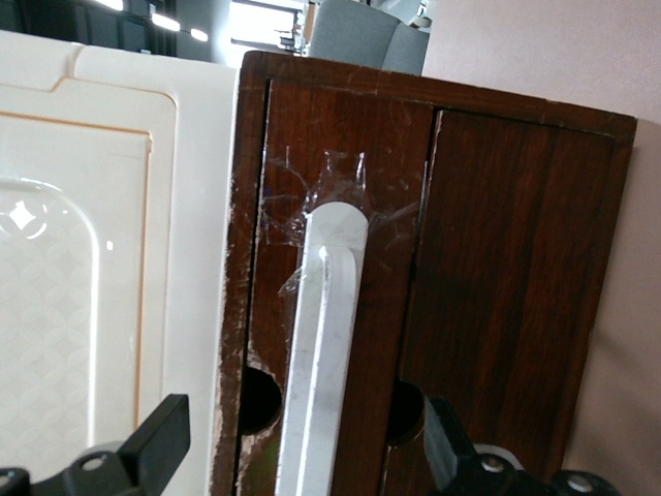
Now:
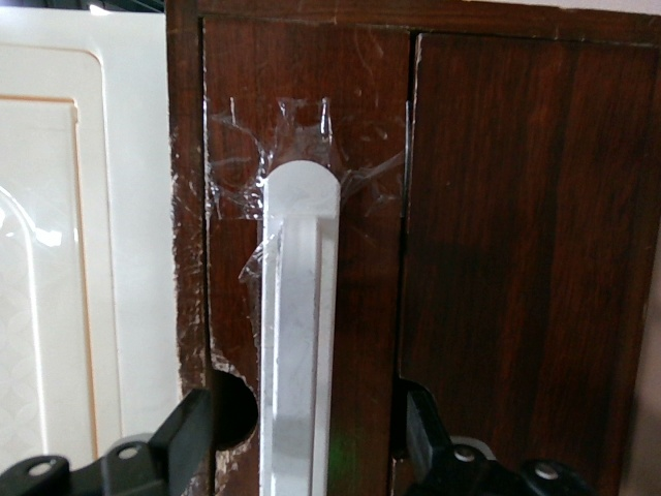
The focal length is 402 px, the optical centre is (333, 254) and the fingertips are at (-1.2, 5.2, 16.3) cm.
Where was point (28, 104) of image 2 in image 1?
[109, 134]
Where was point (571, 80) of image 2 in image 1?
[551, 156]
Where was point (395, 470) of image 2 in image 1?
[389, 455]
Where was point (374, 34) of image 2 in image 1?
[405, 106]
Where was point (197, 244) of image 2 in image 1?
[246, 262]
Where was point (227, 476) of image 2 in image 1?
[251, 457]
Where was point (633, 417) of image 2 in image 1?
[575, 419]
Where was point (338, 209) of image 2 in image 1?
[365, 243]
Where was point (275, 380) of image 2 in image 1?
[313, 379]
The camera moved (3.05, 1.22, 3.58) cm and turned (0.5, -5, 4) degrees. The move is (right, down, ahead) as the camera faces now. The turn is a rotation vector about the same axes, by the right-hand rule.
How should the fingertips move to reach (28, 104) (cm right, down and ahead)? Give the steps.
Same point in image 1: (109, 134)
Lens distortion: small
Without the rotation = (109, 134) rotated by (-0.5, 5, -4) degrees = (146, 157)
Parallax in x = 146 - 28 = 118 px
Pixels from centre = 146 - 333 = -187 px
Depth = (focal length × move right - pixels from centre × move ahead) / parallax = (402 × 3.05 - (-187) × 3.58) / 118 = (1226.1 - (-669.46)) / 118 = 1895.56 / 118 = 16.1 cm
Right of the camera = (x - centre x) × depth / focal length = (28 - 333) × 16.1 / 402 = -12.2 cm
Down from the camera = (y - centre y) × depth / focal length = (104 - 254) × 16.1 / 402 = -6.0 cm
From the fingertips = (right, down, depth) - fingertips = (-12.2, -6.0, 16.1) - (-1.2, 5.2, 16.3) = (-11.0, -11.2, -0.2) cm
Between the fingers? no
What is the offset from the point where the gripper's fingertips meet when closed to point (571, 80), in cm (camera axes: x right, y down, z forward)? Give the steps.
Same point in image 1: (551, 156)
Lens distortion: small
Without the rotation = (551, 156) rotated by (-0.5, 5, -4) degrees = (590, 138)
Parallax in y = 138 - 80 = 58 px
Pixels from centre = 138 - 254 = -116 px
Depth = (focal length × move down - pixels from centre × move ahead) / parallax = (402 × 1.22 - (-116) × 3.58) / 58 = (490.44 - (-415.28)) / 58 = 905.72 / 58 = 15.6 cm
Right of the camera = (x - centre x) × depth / focal length = (571 - 333) × 15.6 / 402 = 9.2 cm
Down from the camera = (y - centre y) × depth / focal length = (80 - 254) × 15.6 / 402 = -6.8 cm
From the fingertips = (right, down, depth) - fingertips = (9.2, -6.8, 15.6) - (-1.2, 5.2, 16.3) = (10.4, -12.0, -0.7) cm
Between the fingers? no
